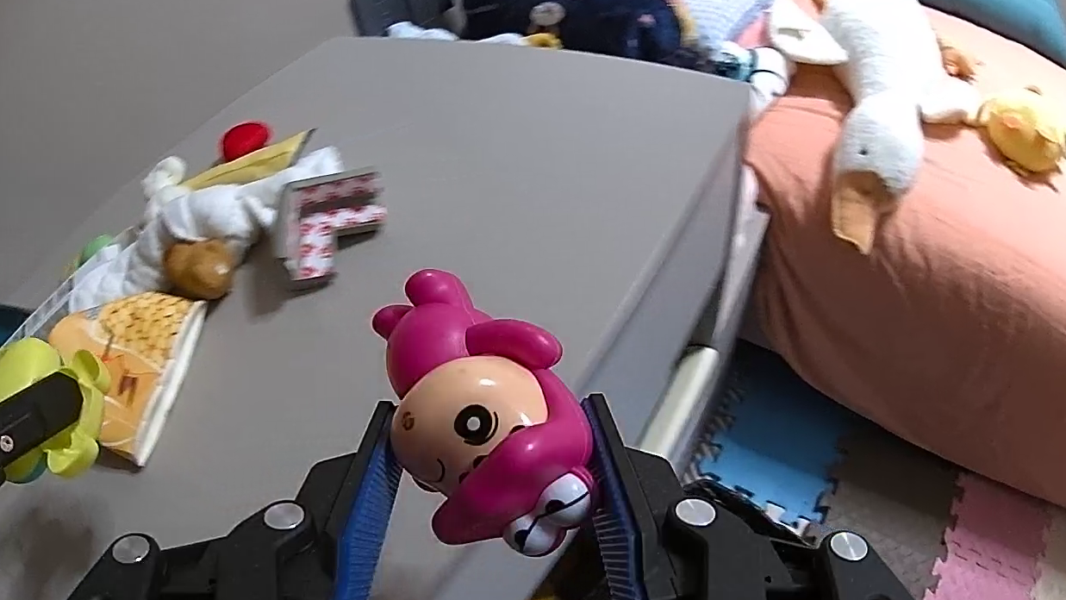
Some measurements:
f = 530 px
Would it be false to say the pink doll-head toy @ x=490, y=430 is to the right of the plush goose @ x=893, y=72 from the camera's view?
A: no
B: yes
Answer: B
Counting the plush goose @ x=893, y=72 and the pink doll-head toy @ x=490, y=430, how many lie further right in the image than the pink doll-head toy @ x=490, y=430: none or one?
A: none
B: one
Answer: B
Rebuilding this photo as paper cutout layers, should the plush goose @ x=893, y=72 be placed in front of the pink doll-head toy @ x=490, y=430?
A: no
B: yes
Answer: A
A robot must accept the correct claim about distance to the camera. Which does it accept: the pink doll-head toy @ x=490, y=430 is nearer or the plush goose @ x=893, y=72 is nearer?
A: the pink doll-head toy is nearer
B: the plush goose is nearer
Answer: A
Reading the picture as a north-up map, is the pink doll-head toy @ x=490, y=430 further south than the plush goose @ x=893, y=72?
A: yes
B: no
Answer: A
